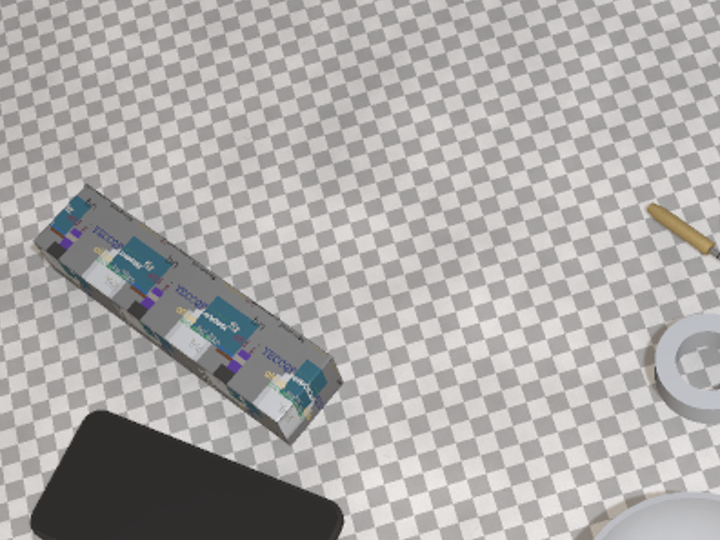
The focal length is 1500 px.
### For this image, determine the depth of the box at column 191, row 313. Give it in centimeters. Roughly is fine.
78 cm

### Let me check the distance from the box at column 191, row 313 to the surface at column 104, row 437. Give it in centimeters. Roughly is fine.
8 cm

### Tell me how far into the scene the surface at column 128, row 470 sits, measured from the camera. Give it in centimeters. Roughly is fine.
78 cm

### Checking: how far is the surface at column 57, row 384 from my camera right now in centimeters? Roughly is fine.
81 cm

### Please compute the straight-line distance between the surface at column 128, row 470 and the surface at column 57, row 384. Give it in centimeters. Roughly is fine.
7 cm

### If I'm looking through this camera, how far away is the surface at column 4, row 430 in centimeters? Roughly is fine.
81 cm

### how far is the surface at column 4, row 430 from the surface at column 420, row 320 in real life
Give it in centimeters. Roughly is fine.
23 cm

